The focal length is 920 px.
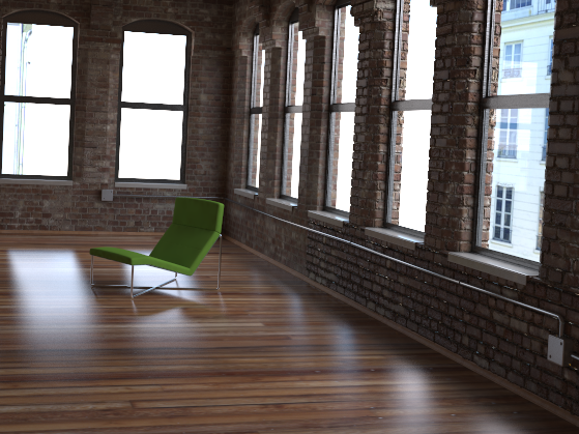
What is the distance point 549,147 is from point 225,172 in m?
7.54

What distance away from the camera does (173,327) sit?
661cm

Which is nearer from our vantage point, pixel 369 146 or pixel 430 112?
pixel 430 112

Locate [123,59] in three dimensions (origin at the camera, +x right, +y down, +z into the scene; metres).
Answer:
(-2.18, -2.07, 11.92)

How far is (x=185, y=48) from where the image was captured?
12.1 meters

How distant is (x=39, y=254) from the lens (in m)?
9.84

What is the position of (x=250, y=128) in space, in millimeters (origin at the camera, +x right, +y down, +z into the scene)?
(-507, -1134, 11755)

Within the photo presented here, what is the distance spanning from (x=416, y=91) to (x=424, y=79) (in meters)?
0.15

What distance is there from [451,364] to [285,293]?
8.23ft

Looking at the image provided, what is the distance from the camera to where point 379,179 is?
25.0 ft

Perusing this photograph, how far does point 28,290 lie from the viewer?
772 centimetres

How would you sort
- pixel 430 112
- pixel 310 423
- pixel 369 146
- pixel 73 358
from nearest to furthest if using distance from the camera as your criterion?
1. pixel 310 423
2. pixel 73 358
3. pixel 430 112
4. pixel 369 146

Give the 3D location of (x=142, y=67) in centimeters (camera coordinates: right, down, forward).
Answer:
(-195, -197, 1200)

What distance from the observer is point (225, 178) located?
1231 centimetres

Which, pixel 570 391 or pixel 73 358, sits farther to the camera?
pixel 73 358

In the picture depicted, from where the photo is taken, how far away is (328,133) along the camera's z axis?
8.95m

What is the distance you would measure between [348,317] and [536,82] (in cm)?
258

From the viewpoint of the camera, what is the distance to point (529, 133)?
563 cm

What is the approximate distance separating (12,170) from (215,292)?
15.5 feet

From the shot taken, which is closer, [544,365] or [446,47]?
[544,365]

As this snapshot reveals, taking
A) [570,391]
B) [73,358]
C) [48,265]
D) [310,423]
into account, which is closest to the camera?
[310,423]

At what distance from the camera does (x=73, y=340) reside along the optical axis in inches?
239

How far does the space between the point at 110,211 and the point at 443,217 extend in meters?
6.51
